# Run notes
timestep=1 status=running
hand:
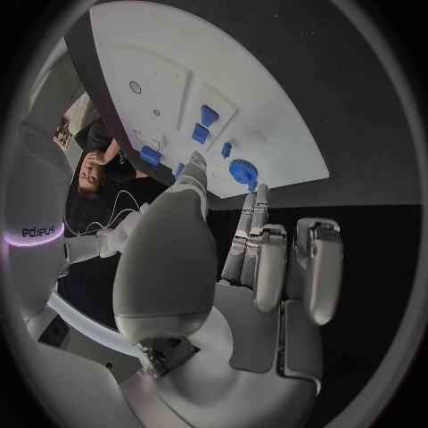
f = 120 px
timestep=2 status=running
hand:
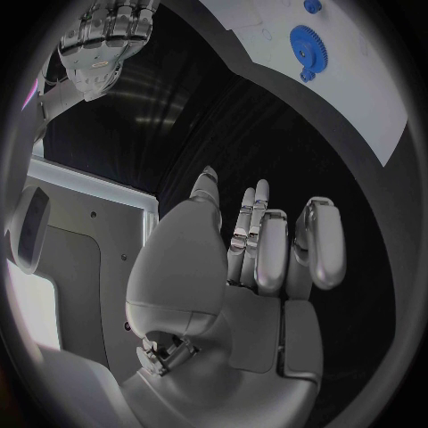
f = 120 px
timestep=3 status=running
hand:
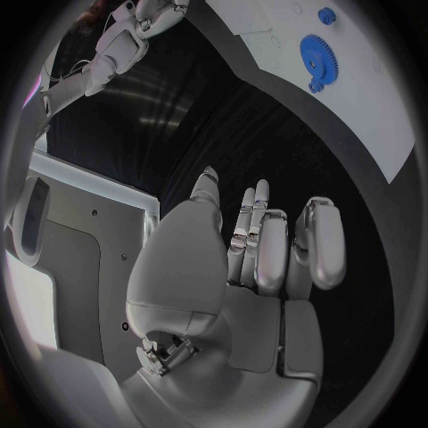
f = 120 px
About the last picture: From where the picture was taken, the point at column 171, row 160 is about 114.8cm away.
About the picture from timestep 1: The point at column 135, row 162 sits 52.7cm from the camera.
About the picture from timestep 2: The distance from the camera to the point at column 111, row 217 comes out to 100.7cm.
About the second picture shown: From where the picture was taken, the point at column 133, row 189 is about 128.7cm away.
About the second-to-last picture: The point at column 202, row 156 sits 77.5cm from the camera.
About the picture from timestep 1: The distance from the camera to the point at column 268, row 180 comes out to 24.9cm.
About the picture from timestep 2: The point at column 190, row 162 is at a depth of 90.1cm.
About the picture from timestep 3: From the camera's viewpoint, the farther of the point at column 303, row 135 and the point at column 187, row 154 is the point at column 187, row 154.
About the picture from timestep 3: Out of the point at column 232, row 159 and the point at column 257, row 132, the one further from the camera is the point at column 232, row 159.
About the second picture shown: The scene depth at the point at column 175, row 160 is 115.6cm.
